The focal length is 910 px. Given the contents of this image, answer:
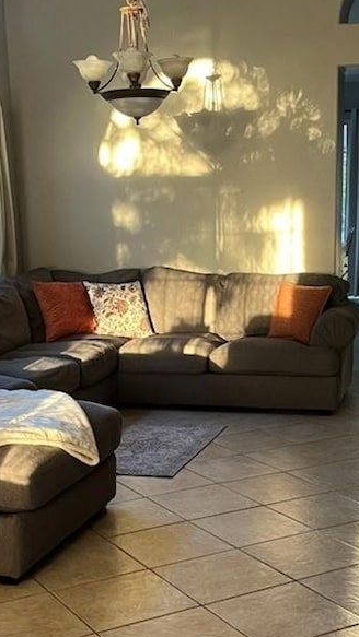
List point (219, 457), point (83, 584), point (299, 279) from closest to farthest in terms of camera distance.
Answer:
point (83, 584) < point (219, 457) < point (299, 279)

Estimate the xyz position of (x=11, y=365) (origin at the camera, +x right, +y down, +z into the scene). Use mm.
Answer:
(-969, 277, 5302)

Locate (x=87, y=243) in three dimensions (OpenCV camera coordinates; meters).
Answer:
(-0.71, -0.57, 7.12)

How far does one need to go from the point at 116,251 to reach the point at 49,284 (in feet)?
2.43

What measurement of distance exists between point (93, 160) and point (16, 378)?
2571 mm

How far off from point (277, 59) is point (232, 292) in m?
1.64

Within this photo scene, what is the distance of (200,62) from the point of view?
22.0 feet

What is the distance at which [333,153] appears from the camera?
21.3 feet

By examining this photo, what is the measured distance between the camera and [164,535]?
3.67m

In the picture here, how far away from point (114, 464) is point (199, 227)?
3.20m

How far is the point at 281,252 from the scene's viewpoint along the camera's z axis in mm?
6631

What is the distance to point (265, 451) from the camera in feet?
16.2

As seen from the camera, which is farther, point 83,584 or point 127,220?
point 127,220

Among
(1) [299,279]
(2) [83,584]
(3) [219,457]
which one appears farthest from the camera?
(1) [299,279]

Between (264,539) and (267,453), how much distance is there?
1.28 metres

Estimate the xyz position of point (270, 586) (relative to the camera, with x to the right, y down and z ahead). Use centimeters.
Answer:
(33, 96, 317)

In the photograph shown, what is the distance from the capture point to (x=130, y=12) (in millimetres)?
4789

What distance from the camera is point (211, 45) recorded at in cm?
666

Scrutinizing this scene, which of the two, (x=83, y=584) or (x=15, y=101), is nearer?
(x=83, y=584)

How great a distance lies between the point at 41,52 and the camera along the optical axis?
7071 mm

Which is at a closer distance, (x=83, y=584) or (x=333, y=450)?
(x=83, y=584)

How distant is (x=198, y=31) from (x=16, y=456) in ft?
14.2

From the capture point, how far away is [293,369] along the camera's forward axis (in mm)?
5724
